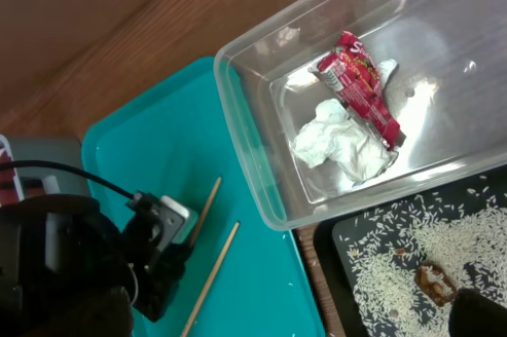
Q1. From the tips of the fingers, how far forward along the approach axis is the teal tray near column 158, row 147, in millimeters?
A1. approx. 387 mm

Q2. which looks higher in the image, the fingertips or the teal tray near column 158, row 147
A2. the teal tray near column 158, row 147

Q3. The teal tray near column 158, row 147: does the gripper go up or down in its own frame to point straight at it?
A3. down

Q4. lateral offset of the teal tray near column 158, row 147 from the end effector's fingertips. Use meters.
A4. left: 0.191 m

